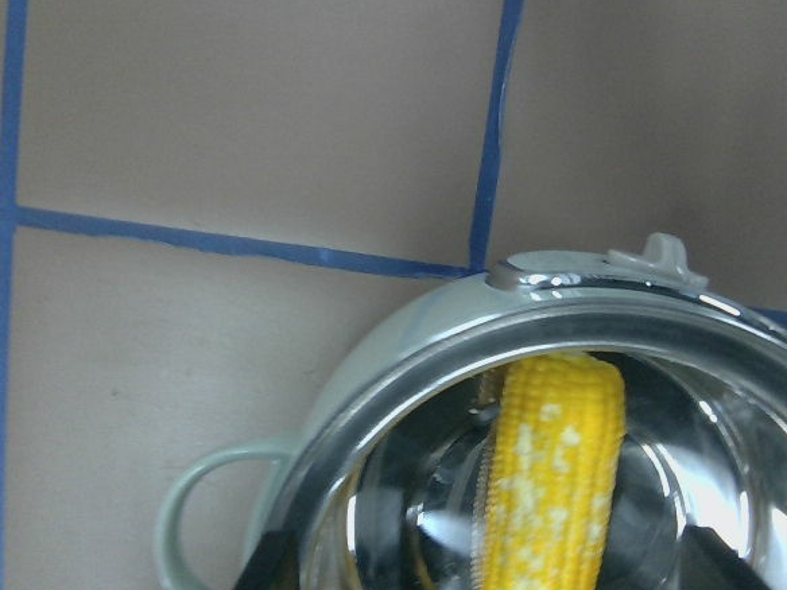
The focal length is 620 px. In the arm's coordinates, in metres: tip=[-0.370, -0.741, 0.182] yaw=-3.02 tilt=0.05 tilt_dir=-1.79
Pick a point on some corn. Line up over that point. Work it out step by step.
Corn: pixel (558, 430)
Where the gripper would land: (458, 423)
Gap right in the picture ≈ 0.037 m
Gap up in the picture ≈ 0.009 m
Picture right, in the arm's axes = (cos(yaw), sin(yaw)) = (cos(-3.02), sin(-3.02)) = (-0.993, -0.121)
Picture up, in the arm's axes = (-sin(yaw), cos(yaw)) = (0.121, -0.993)
Move = gap right * picture right + gap up * picture up = 0.037 * (-0.993, -0.121) + 0.009 * (0.121, -0.993) = (-0.036, -0.013) m
Target = tip + move = (-0.370, -0.741) + (-0.036, -0.013) = (-0.406, -0.754) m
Distance to move = sqrt((-0.036)^2 + (-0.013)^2) = 0.038 m
Lined up to begin with (within 0.02 m)? 0.038 >= 0.02, so no
